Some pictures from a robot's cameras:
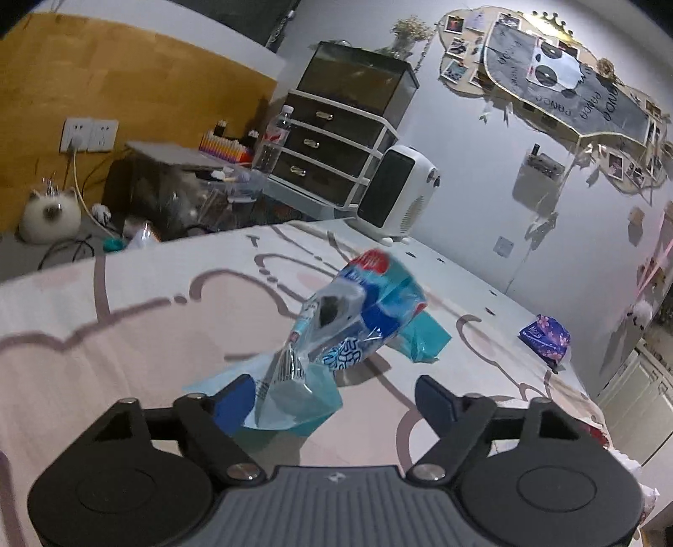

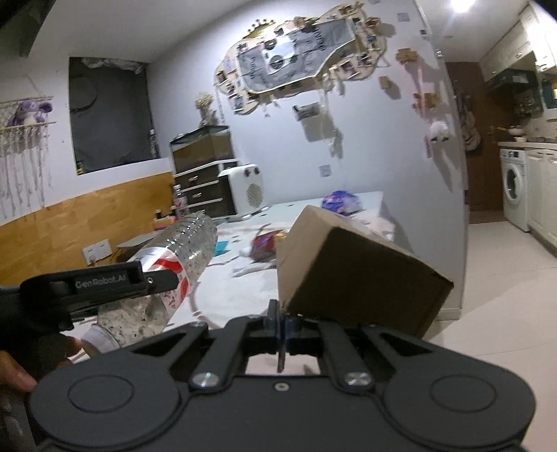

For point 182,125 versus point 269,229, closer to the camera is point 269,229.
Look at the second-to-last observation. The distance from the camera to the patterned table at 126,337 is 0.184 m.
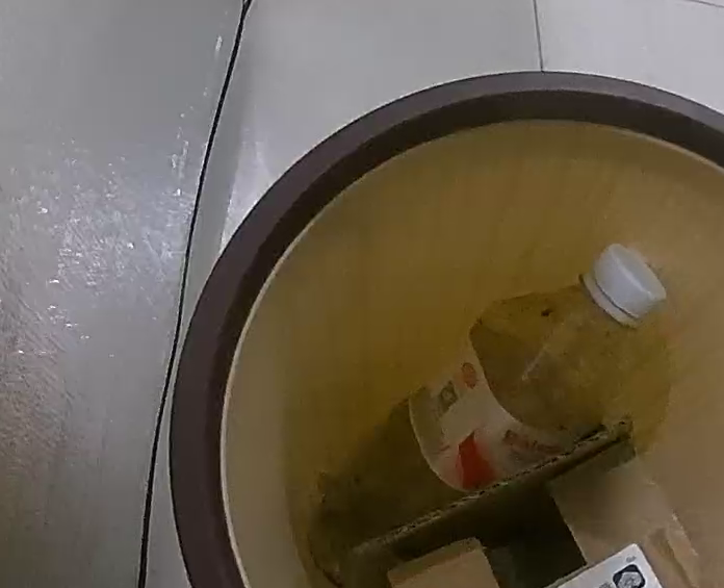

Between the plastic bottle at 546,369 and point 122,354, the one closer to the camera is the plastic bottle at 546,369.
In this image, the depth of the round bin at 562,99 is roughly 0.247 m.
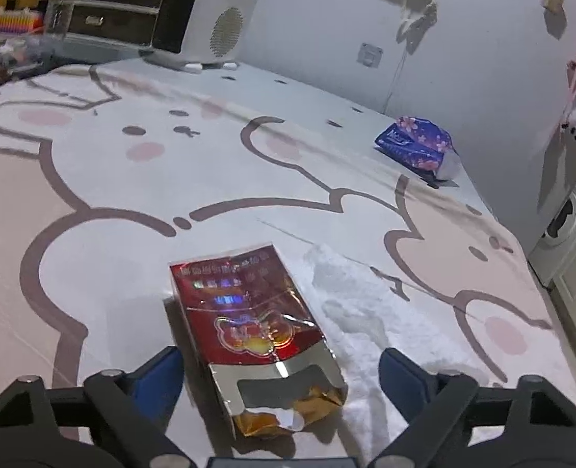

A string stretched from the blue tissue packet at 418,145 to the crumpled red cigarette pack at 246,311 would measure 0.471 m.
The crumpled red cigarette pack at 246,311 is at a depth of 0.159 m.
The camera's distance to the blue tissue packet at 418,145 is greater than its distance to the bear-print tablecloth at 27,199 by 0.330 m.
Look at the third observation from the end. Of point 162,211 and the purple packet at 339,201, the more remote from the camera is point 162,211.
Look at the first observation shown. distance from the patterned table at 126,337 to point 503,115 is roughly 1.097 m
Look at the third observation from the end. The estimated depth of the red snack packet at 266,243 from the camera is 0.533 m.
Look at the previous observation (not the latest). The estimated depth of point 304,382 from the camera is 0.280 m.
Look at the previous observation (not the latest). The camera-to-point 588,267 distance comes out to 0.306 m.
